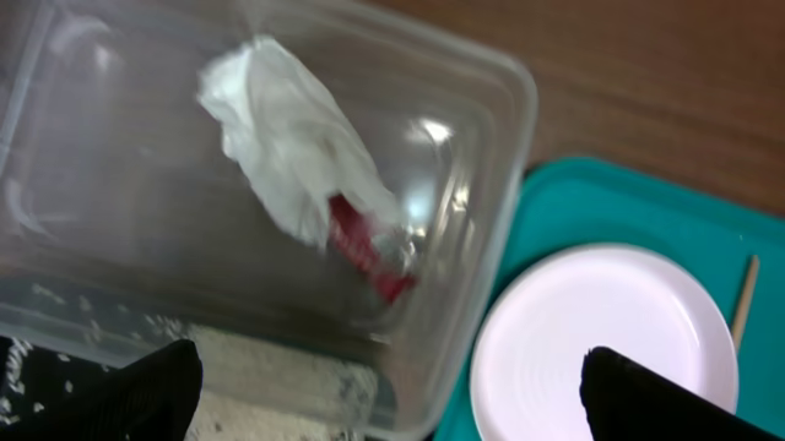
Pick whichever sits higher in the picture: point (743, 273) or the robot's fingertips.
point (743, 273)
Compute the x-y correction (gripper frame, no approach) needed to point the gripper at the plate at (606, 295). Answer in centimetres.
right: 15.4 centimetres, down: 10.2 centimetres
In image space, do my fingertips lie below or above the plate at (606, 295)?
below
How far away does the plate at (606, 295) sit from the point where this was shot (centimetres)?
28.6 centimetres
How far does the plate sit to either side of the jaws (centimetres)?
right: 15.4 centimetres
